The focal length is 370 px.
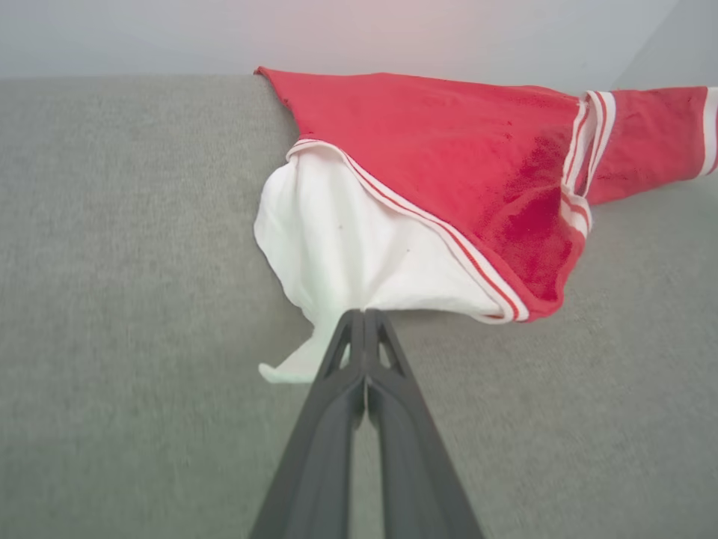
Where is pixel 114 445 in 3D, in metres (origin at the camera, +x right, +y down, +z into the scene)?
(-0.101, 0.073, 0.153)

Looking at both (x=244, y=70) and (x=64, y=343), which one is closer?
(x=64, y=343)

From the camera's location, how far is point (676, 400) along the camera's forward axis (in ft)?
0.687

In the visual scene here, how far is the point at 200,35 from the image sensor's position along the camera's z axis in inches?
15.15

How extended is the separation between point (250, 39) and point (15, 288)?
0.348 metres

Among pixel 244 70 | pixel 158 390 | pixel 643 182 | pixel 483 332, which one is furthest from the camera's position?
pixel 244 70

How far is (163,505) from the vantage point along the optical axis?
146 mm

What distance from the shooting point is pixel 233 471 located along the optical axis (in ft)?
0.507

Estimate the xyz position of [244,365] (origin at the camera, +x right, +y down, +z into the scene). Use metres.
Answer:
(-0.054, 0.045, 0.176)

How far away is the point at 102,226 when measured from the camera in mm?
206

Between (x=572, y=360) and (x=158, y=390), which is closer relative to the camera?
(x=158, y=390)

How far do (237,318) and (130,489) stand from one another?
0.264 feet

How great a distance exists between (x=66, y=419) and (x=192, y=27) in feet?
1.280

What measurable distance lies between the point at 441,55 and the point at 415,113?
0.240 m

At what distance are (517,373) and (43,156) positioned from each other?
0.313m

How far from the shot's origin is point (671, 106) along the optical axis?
249 mm

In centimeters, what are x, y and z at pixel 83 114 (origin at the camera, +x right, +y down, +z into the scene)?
(-19.4, -10.9, 25.5)

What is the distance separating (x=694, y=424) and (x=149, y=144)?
38.1 cm

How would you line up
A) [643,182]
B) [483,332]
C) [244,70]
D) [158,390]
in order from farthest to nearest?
[244,70] → [643,182] → [483,332] → [158,390]

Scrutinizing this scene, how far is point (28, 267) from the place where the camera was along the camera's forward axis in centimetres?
18.7

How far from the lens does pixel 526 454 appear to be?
0.591 ft

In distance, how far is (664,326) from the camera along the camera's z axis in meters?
0.233

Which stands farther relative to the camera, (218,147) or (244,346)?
(218,147)
